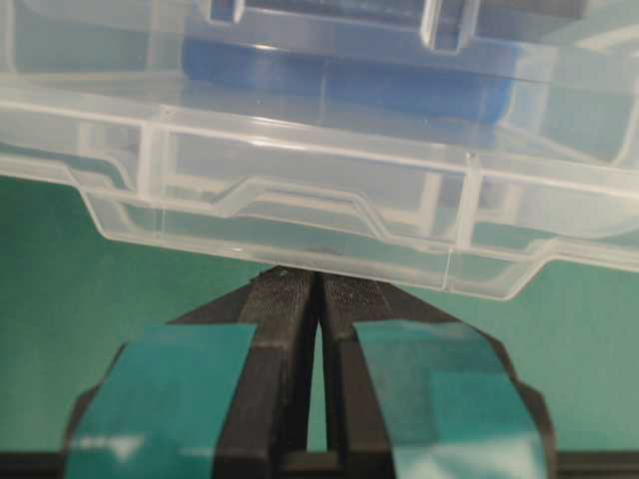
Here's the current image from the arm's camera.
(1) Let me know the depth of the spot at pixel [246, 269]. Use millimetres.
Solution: 341 millimetres
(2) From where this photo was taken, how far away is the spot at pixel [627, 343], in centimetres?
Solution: 33 centimetres
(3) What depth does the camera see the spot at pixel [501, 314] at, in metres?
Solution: 0.33 metres
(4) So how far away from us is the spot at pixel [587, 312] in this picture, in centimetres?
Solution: 33 centimetres
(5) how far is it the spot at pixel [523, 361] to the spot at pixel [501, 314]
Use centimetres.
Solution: 3 centimetres
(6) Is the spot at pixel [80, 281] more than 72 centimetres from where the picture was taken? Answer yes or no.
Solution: no
